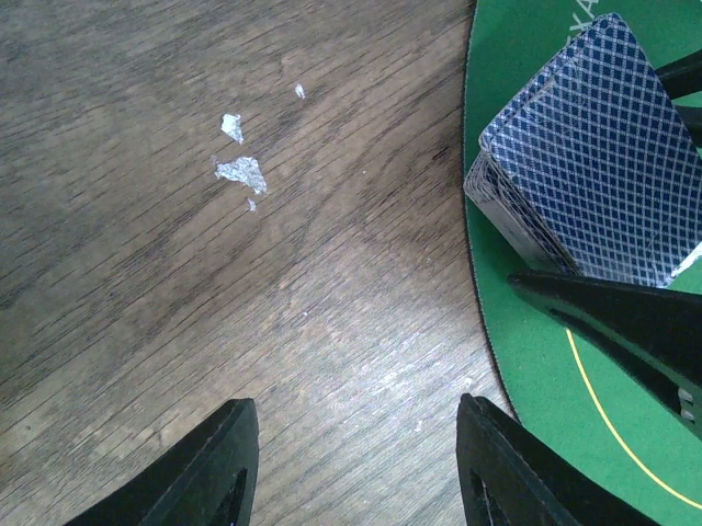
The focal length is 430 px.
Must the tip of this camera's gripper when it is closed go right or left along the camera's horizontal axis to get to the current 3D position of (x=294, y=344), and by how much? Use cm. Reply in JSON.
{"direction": "left", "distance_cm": 2.1}

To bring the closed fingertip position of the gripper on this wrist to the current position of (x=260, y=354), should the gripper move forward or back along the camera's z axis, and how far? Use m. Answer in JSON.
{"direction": "forward", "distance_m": 0.049}

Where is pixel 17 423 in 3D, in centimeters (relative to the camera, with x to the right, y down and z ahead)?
(-9.9, 4.6, 12.4)

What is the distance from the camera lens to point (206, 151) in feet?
0.43

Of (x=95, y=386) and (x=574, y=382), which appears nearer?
(x=95, y=386)

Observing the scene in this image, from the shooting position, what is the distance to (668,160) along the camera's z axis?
0.451 feet

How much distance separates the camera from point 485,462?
0.245ft

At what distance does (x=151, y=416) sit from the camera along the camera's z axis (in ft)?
0.44

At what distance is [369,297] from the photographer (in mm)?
154

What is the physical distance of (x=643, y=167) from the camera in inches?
5.38

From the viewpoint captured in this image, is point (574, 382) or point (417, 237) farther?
point (574, 382)

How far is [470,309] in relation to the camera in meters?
0.17

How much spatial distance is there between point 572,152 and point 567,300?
1.81 inches

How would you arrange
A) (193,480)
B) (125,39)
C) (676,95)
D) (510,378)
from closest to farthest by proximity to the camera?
(193,480)
(125,39)
(676,95)
(510,378)

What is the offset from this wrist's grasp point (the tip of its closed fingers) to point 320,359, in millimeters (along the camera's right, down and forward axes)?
(-13, -2, 56)

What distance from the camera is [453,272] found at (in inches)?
6.46

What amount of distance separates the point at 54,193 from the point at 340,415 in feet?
0.38

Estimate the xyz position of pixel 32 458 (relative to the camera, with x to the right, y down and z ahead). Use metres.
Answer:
(-0.096, 0.057, 0.126)

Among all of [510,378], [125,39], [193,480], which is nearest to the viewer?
[193,480]

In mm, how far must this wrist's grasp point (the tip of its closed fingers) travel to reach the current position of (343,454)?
71

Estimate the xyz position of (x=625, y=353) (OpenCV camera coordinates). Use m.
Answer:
(0.087, 0.028, 0.137)

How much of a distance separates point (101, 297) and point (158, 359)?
0.084 ft

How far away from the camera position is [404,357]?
161mm

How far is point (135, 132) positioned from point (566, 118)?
5.13 inches

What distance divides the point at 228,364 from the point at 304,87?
9.4 centimetres

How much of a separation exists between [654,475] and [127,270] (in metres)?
0.25

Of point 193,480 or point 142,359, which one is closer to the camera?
point 193,480
